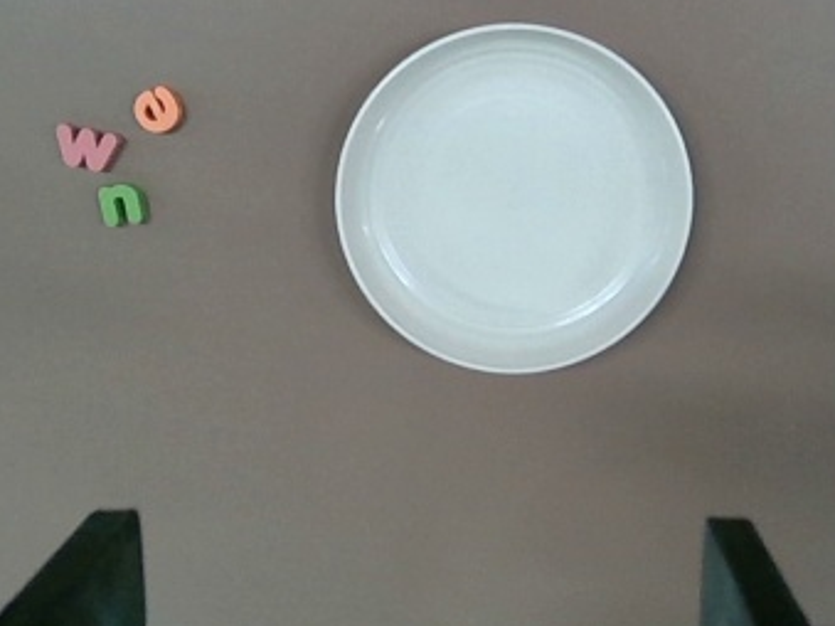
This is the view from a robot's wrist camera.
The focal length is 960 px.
Alignment to the beige plate seen at (518, 200), two components please: lateral and vertical.
Answer:
1.1 inches to the right, then 0.4 inches up
What's the approach-axis offset to the beige plate seen at (518, 200) from the fingertips?
Answer:
15.3 inches
